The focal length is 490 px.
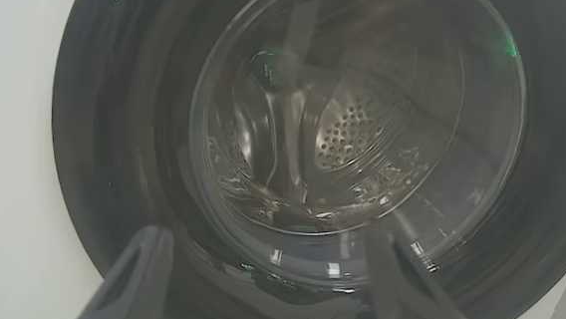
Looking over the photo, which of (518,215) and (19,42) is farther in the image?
(518,215)

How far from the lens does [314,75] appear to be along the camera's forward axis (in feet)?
1.38

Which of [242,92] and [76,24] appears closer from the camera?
[76,24]

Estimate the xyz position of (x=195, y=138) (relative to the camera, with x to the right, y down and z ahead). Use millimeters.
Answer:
(-71, -17, 399)

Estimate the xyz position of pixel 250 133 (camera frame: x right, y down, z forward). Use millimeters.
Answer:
(-29, -23, 434)

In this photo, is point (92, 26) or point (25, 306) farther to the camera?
point (25, 306)

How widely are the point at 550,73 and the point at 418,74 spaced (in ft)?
0.34

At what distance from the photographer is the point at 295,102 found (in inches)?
16.99

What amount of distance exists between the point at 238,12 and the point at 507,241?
12.33 inches

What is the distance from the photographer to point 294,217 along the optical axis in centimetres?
47.9

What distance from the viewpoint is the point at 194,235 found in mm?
406

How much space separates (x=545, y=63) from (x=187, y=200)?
309 millimetres

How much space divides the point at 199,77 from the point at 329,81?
0.385ft

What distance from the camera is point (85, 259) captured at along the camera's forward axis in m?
0.41

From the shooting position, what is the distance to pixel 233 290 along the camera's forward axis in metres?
0.43

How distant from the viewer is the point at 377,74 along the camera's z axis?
0.43 m

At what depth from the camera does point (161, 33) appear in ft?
1.09

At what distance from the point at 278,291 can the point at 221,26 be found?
23.8 cm

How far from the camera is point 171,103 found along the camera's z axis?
36.8 cm

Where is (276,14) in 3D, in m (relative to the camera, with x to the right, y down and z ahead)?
(-0.005, -0.111, 0.374)

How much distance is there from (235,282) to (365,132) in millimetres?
180
